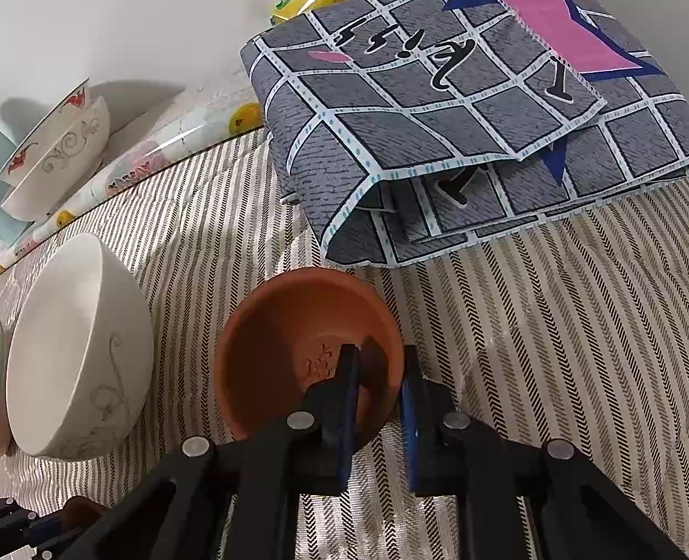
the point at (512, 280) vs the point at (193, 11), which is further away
point at (193, 11)
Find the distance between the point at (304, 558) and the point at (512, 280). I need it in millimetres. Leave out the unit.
148
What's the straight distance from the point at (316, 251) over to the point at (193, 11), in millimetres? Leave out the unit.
367
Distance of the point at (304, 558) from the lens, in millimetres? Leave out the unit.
101
